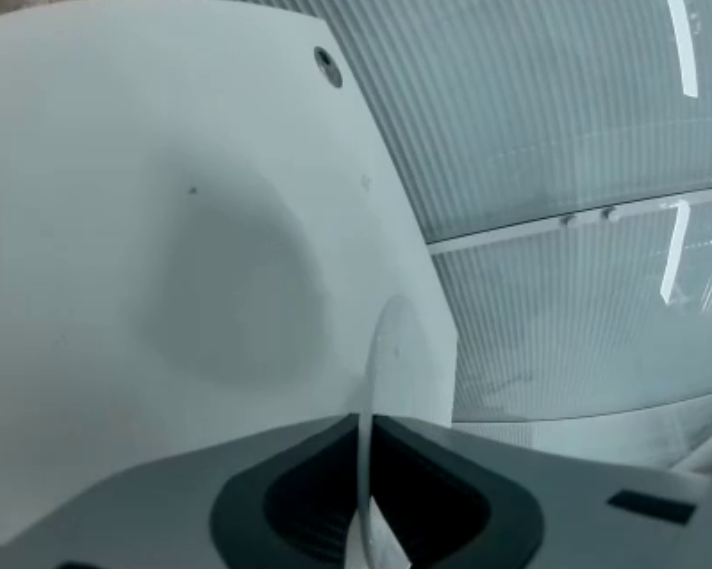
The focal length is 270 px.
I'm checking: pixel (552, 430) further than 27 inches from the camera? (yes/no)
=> Yes.
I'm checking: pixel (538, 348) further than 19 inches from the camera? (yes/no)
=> Yes.
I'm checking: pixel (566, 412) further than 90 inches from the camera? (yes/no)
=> No.
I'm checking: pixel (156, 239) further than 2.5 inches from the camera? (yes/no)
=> Yes.
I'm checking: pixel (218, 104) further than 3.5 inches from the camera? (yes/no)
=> Yes.
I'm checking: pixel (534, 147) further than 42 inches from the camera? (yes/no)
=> No.
